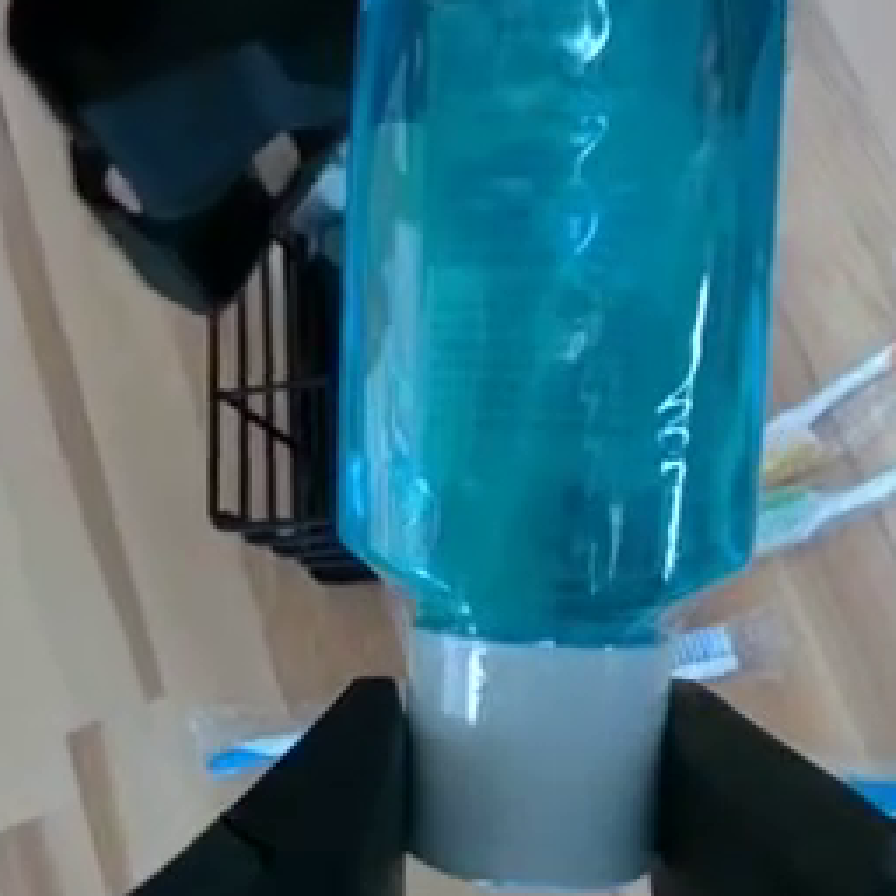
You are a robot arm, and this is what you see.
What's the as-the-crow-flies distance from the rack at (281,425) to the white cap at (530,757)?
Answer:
about 35 centimetres
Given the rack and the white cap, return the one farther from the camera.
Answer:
the rack
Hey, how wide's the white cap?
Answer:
about 2 centimetres
